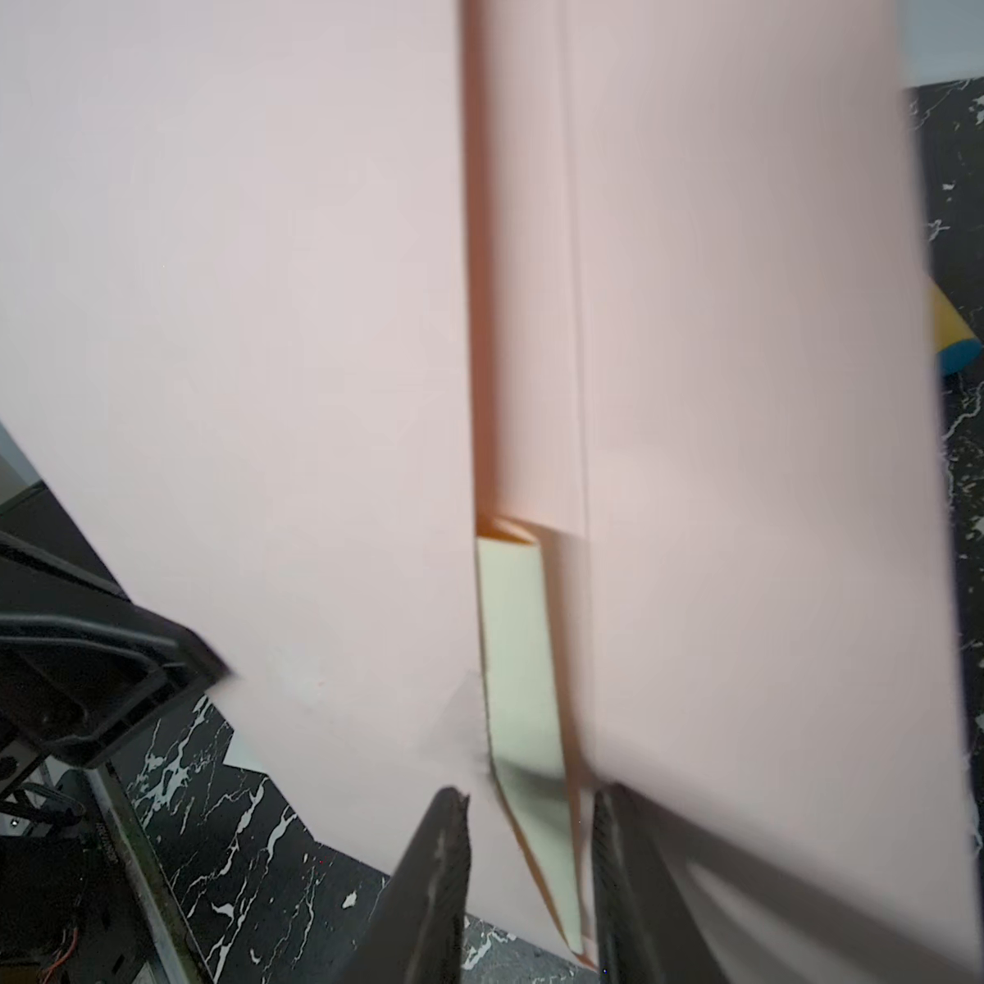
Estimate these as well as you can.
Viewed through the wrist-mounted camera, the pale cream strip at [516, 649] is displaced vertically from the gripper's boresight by 3.5 centimeters up.
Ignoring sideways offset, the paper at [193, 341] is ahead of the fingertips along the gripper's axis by 0.9 centimeters.
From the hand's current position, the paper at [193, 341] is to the left.
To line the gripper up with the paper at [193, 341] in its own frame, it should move 4.4 centimeters left and 7.3 centimeters up.
